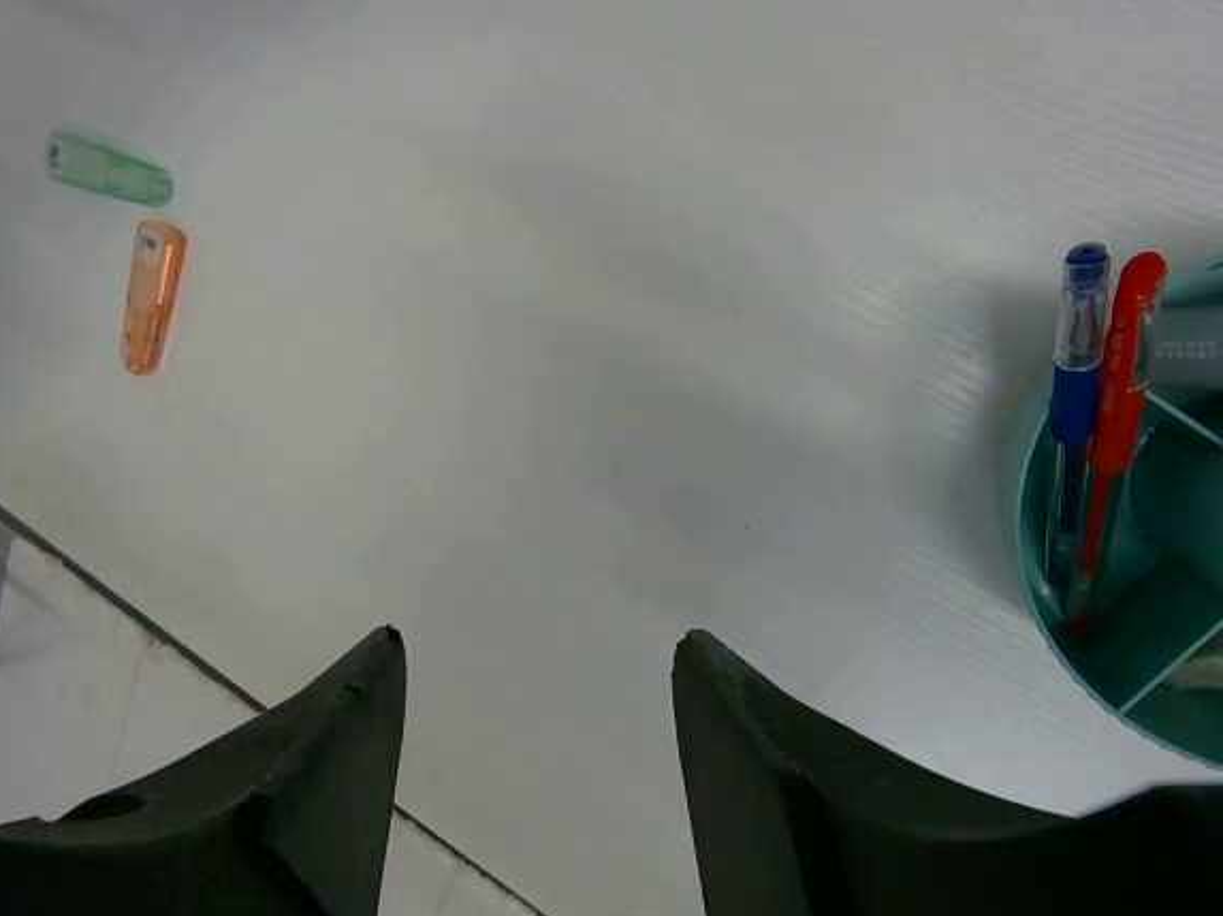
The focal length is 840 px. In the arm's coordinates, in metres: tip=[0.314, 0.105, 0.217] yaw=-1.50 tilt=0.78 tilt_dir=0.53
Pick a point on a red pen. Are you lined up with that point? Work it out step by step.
Red pen: pixel (1145, 272)
Spot straight below the gripper: (761, 485)
Offset right in the picture ≈ 0.107 m
Offset up in the picture ≈ 0.071 m
Picture right, in the arm's axes = (cos(yaw), sin(yaw)) = (cos(-1.50), sin(-1.50)) = (0.071, -0.997)
Picture up, in the arm's axes = (-sin(yaw), cos(yaw)) = (0.997, 0.071)
Move = offset right · picture right + offset up · picture up = 0.107 · (0.071, -0.997) + 0.071 · (0.997, 0.071) = (0.078, -0.102) m
Target = tip + move = (0.314, 0.105) + (0.078, -0.102) = (0.392, 0.003) m
Length of the move = √(0.078² + (-0.102)²) = 0.128 m
Lined up (within 0.02 m)? 0.128 ≥ 0.02, so no
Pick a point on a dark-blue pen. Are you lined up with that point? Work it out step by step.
Dark-blue pen: pixel (1078, 353)
Spot straight below the gripper: (761, 485)
Offset right in the picture ≈ 0.097 m
Offset up in the picture ≈ 0.052 m
Picture right, in the arm's axes = (cos(yaw), sin(yaw)) = (cos(-1.50), sin(-1.50)) = (0.071, -0.997)
Picture up, in the arm's axes = (-sin(yaw), cos(yaw)) = (0.997, 0.071)
Move = offset right · picture right + offset up · picture up = 0.097 · (0.071, -0.997) + 0.052 · (0.997, 0.071) = (0.059, -0.093) m
Target = tip + move = (0.314, 0.105) + (0.059, -0.093) = (0.373, 0.012) m
Length of the move = √(0.059² + (-0.093)²) = 0.110 m
Lined up (within 0.02 m)? 0.110 ≥ 0.02, so no
